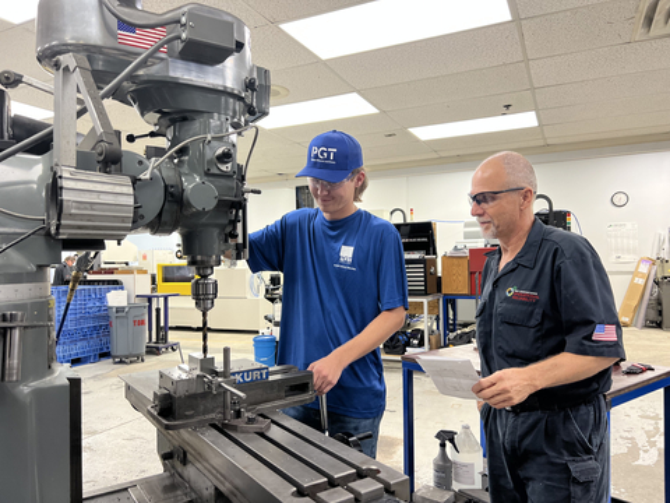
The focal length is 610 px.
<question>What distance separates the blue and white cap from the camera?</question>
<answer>6 feet</answer>
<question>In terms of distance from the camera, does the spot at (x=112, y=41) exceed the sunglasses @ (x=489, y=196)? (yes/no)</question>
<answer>No</answer>
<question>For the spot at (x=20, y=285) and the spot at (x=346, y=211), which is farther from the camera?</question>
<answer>The spot at (x=346, y=211)</answer>
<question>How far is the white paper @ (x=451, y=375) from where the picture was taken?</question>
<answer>6 feet</answer>
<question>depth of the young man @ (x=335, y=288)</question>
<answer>6 feet</answer>
